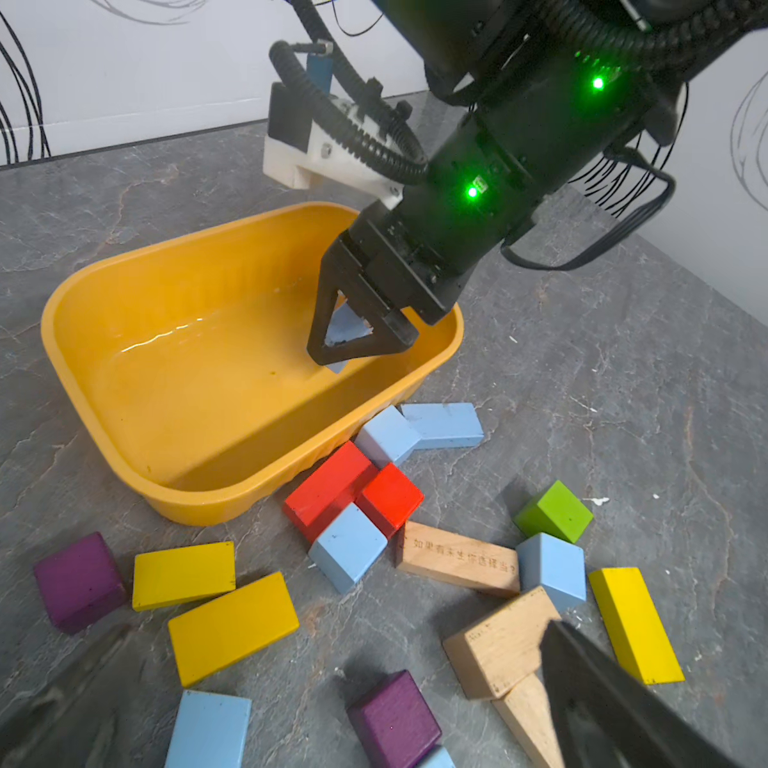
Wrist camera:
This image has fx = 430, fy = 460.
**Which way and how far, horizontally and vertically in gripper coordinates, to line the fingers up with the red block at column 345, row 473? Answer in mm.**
right 4 mm, down 81 mm

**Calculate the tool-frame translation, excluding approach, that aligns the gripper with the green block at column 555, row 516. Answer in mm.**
right 138 mm, down 105 mm

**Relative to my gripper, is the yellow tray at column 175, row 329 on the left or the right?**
left

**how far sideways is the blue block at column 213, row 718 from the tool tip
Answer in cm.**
left 5.3 cm

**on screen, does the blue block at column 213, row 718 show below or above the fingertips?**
below

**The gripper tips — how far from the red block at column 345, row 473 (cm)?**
17.8 cm

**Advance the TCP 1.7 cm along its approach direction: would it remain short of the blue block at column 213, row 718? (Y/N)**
Y

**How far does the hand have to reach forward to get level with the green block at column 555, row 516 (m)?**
0.148 m

